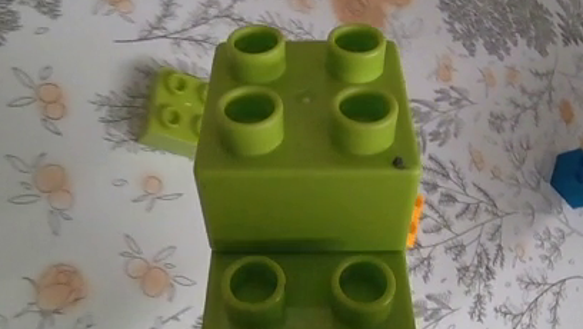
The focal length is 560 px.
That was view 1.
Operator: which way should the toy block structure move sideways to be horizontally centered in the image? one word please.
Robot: right
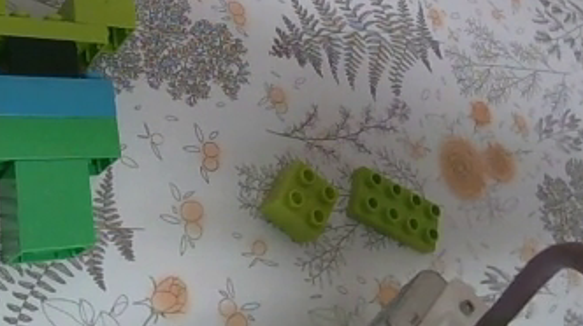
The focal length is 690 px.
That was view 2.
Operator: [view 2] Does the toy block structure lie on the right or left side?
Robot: right
